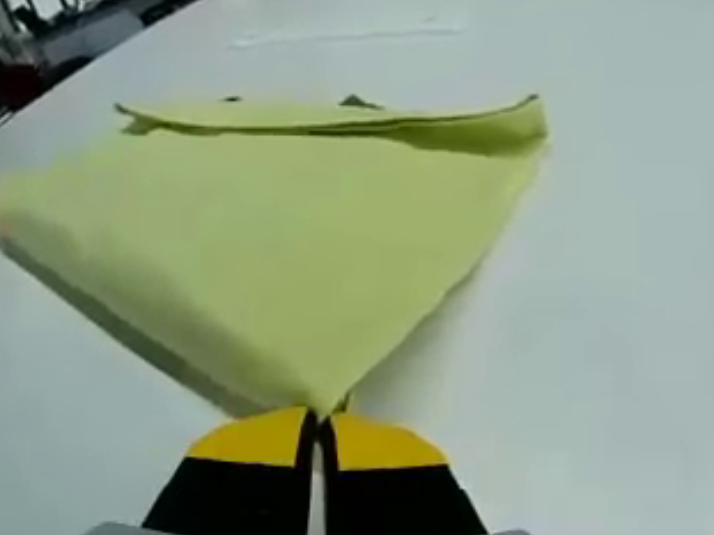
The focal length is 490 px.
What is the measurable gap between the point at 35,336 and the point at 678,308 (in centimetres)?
30.2

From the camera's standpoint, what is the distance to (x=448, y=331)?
17.6 centimetres

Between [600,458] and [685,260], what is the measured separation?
0.089m

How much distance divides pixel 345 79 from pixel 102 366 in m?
0.281

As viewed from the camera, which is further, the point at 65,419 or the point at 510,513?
the point at 65,419

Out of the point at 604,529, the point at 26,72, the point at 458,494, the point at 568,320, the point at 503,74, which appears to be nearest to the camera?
the point at 458,494

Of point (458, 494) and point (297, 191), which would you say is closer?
point (458, 494)

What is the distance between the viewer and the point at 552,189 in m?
0.213

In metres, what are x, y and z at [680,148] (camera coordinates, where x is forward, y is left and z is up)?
(0.207, -0.171, 0.054)

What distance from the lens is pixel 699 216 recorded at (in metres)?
0.174

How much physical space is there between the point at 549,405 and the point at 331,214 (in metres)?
0.125

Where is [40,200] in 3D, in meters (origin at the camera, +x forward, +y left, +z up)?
(0.277, 0.213, 0.039)

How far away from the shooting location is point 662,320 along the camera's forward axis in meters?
0.150

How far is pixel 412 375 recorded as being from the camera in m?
0.166

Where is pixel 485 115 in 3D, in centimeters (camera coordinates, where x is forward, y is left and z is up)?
(24.6, -7.1, 7.9)

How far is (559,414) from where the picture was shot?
0.459 feet

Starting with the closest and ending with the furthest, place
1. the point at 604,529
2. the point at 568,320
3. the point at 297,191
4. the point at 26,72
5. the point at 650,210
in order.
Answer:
the point at 604,529, the point at 568,320, the point at 650,210, the point at 297,191, the point at 26,72

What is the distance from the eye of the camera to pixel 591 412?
0.449ft

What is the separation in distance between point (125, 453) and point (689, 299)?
0.714ft

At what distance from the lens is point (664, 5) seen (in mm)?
337

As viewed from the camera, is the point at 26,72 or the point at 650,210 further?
the point at 26,72

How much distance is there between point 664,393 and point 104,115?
22.24 inches

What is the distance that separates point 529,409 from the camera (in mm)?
145
